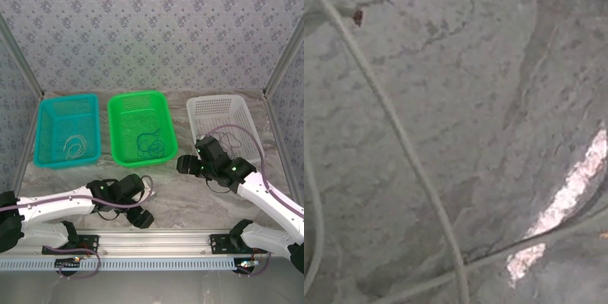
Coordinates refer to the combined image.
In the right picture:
how about the surface at (429, 206), is it farther than 7cm from the camera
Write 1 for yes and 0 for no.
1

what depth is the surface at (547, 100) at
(Unit: centimetres) Just the number.
15.5

The surface at (409, 102) is how far from the camera in centimetres? Just the number.
14.8

Is the separation between the surface at (367, 20) and the camera under 20cm? Write 1 for yes and 0 for no.
1

